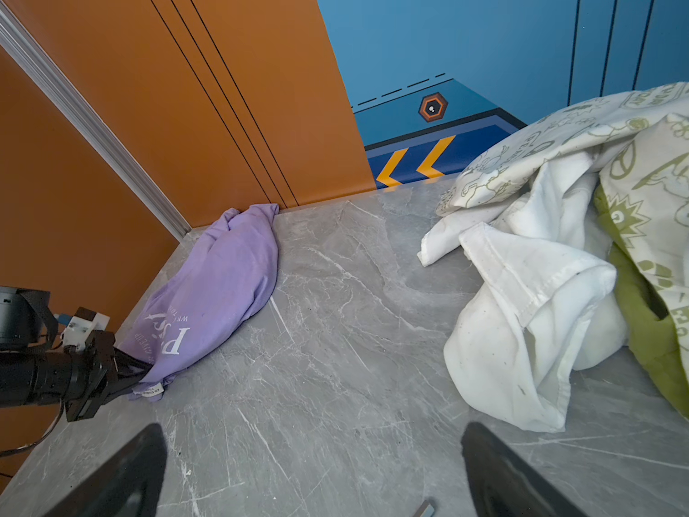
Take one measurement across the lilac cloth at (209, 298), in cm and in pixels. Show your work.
Physical size: about 38.2 cm
Edge pixels: (134, 390), (271, 223)
Size in the image = sqrt((271 - 134)^2 + (390 - 223)^2) = 216 px
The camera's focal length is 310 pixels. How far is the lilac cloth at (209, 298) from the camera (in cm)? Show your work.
Distance from the camera = focal length * physical size / size in the image = 310 * 38.2 / 216 = 54.8 cm
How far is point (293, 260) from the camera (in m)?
0.592
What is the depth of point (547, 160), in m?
0.282
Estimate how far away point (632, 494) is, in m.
0.228
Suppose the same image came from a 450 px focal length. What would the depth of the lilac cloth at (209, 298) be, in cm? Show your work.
Distance from the camera = focal length * physical size / size in the image = 450 * 38.2 / 216 = 79.6 cm
